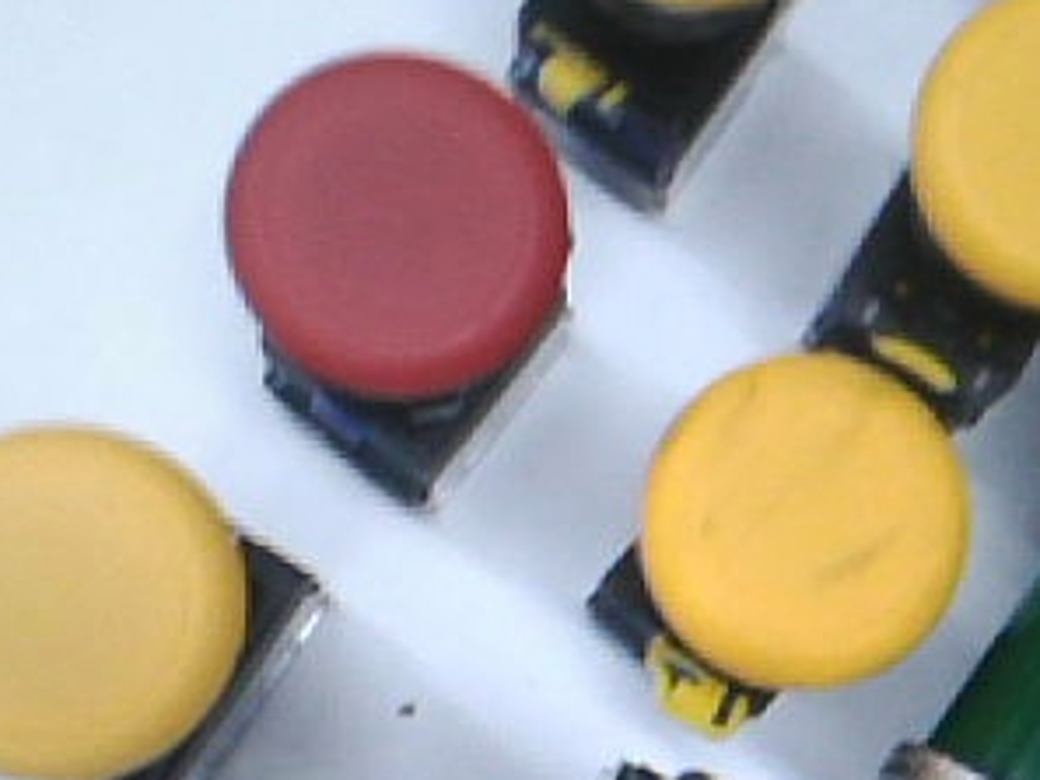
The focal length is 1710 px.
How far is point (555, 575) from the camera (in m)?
0.267
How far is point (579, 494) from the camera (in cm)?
26.8
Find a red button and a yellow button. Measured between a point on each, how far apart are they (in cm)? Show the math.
Red button: pixel (397, 194), depth ~ 19.3 cm
Yellow button: pixel (61, 571), depth ~ 18.5 cm
Offset across the image ~ 5.5 cm
Depth offset = 19.3 - 18.5 = 0.8 cm
Distance = sqrt(offset across the image**2 + depth offset**2) = sqrt(5.5**2 + 0.8**2) = 5.6 cm
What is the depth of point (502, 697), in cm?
26.5
